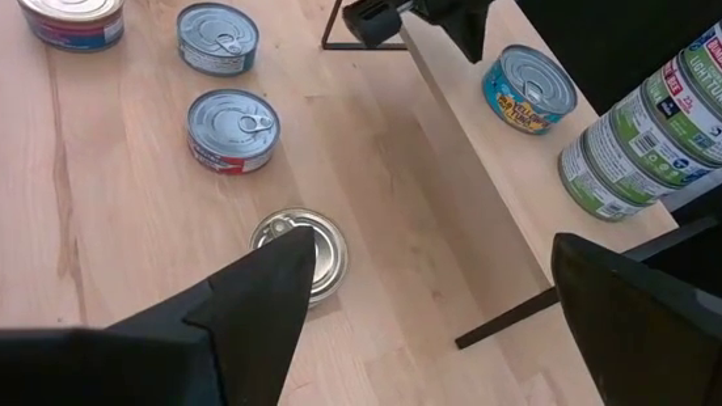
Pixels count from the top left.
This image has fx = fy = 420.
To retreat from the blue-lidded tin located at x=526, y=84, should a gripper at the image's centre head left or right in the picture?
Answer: left
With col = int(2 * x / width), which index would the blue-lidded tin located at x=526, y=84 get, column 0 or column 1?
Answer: column 1
